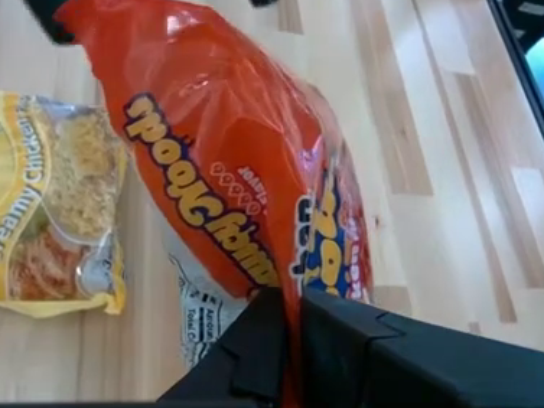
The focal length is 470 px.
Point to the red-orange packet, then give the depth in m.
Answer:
(266,276), 0.106 m

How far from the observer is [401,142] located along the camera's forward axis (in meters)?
0.402

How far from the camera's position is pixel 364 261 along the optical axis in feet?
0.394

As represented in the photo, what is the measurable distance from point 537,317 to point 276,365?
0.356 m

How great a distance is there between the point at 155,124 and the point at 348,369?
63mm

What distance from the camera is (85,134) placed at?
260 mm

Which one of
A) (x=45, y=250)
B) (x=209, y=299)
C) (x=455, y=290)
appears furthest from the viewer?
(x=455, y=290)

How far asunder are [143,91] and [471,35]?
1.666 ft

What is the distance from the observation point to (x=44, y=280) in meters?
0.220

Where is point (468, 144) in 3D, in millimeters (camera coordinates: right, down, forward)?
(173, -52, 428)

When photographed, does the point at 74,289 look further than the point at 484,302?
No

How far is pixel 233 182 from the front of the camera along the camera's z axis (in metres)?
0.099

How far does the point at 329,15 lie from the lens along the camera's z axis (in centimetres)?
45.3

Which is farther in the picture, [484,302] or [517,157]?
[517,157]

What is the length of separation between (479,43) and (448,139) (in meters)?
0.158

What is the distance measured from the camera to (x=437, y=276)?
0.345m

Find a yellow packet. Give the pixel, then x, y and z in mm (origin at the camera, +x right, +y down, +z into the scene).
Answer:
(5,201), at (-132, -2, 222)

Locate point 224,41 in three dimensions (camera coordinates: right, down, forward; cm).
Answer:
(-1.0, -3.4, 10.0)

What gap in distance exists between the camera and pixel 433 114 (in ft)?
1.422
